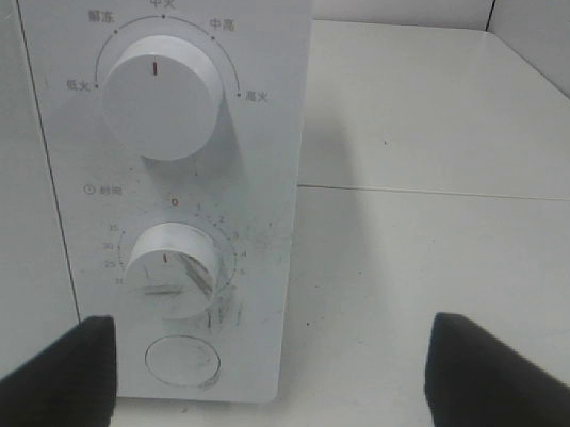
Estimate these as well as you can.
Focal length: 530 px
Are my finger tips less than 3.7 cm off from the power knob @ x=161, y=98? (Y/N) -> N
